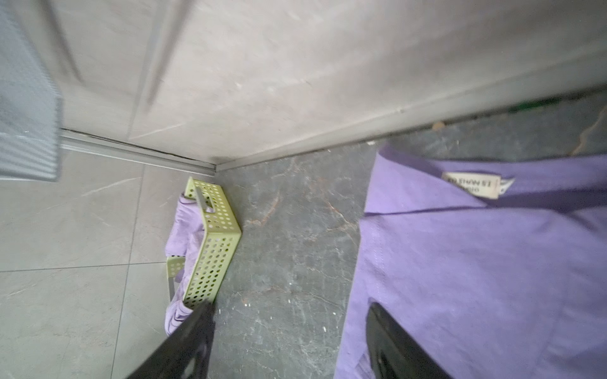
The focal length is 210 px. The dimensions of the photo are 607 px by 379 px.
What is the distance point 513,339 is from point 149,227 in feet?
2.385

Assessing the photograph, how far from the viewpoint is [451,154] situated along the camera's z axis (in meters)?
0.192

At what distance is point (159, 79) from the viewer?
0.783 feet

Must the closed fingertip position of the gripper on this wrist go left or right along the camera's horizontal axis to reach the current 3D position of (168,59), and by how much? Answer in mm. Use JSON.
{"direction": "left", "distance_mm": 116}

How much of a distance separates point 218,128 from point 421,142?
0.305 meters

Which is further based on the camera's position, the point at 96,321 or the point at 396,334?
the point at 96,321

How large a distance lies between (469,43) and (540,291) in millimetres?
168

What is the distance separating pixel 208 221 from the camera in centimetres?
43.7

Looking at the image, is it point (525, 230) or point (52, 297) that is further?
point (52, 297)

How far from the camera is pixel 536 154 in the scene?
154mm

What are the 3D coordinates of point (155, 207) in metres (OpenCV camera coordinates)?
(-0.393, 0.048, 0.621)

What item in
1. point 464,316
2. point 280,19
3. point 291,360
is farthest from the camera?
point 291,360

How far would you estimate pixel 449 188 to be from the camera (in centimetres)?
19.0

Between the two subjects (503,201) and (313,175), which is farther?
(313,175)

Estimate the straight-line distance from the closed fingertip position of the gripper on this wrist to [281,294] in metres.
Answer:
0.273

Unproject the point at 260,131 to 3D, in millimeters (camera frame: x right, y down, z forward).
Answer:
(-53, -94, 364)

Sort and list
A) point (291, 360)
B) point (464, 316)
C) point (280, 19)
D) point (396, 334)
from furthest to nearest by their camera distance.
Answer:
point (291, 360)
point (464, 316)
point (280, 19)
point (396, 334)

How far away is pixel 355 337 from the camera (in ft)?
0.787

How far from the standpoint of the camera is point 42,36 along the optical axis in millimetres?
193

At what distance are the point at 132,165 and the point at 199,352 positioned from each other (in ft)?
2.159

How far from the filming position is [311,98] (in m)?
0.241

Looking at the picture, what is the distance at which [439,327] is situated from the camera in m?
0.183

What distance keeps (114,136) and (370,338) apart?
0.632 m

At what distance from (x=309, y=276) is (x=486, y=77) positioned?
0.277m

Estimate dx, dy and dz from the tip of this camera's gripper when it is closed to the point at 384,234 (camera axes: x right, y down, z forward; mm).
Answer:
(103, -6, 134)

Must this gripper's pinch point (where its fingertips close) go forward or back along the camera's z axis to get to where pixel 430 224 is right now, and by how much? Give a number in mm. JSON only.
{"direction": "forward", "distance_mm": 104}

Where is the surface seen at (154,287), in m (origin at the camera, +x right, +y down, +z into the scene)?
(-0.394, 0.264, 0.617)
